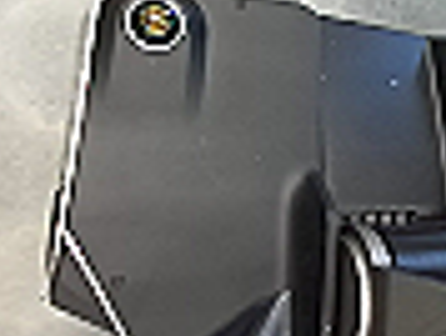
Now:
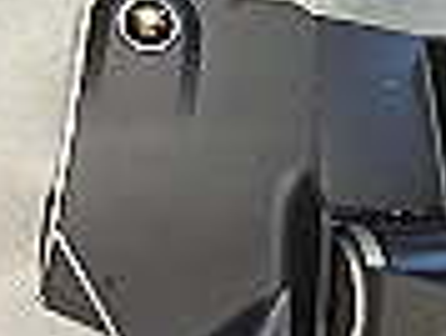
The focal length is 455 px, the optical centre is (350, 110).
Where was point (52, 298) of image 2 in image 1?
[62, 298]
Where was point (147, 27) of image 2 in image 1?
[153, 27]
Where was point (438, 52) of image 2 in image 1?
[443, 52]
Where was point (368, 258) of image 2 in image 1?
[373, 257]
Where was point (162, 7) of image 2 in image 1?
[168, 7]
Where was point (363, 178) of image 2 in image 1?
[368, 177]
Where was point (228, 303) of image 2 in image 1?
[234, 303]
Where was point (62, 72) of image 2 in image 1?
[68, 70]
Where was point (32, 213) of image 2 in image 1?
[39, 210]
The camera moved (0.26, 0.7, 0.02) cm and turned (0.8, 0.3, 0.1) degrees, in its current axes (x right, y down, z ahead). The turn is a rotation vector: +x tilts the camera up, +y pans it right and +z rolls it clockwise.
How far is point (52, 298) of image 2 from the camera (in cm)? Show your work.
Same point in image 1: (62, 298)
Lens distortion: small
With the camera's turn undone = (62, 298) rotated by (-0.8, -0.3, -0.1) degrees = (57, 307)
Disparity in y = 307 - 298 = 9 px, too small to triangulate
Depth by eye ~ 39.2 cm
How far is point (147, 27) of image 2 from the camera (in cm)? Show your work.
Same point in image 1: (153, 27)
Lens distortion: small
With the camera's turn undone = (153, 27) rotated by (-0.8, -0.3, -0.1) degrees = (151, 34)
Disparity in y = 34 - 27 = 7 px, too small to triangulate
Depth by eye ~ 42.4 cm
